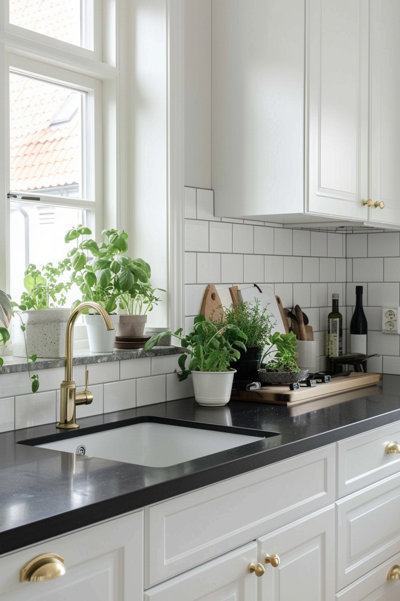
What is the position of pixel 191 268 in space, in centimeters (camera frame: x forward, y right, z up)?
(245, -3, 11)

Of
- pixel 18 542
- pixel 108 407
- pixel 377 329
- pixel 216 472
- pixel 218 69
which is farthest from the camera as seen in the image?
pixel 377 329

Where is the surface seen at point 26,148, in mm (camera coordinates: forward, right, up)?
(2188, -533, 467)

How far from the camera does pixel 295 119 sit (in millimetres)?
2359

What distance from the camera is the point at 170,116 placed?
2354mm

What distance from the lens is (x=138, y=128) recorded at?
243 centimetres

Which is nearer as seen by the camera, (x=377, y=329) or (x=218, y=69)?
(x=218, y=69)

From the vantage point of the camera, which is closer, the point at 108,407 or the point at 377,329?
the point at 108,407

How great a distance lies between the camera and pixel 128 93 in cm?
245

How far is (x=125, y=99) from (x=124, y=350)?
0.87m

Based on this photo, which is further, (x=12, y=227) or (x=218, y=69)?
(x=218, y=69)

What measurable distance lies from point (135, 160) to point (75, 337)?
64 cm

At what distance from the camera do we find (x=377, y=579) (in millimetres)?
2122

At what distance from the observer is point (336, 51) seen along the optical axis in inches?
97.4

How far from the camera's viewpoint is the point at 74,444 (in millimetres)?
1822

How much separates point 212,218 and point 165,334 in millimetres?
529

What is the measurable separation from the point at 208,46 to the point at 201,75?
0.38ft

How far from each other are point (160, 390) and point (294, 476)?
26.9 inches

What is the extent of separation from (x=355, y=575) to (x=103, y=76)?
1743 mm

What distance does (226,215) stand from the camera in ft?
8.30

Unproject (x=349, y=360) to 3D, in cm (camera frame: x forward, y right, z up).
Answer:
(291, 61, -24)

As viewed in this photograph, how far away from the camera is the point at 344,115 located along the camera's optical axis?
99.4 inches

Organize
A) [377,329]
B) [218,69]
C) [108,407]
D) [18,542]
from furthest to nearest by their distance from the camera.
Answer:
[377,329] > [218,69] > [108,407] > [18,542]
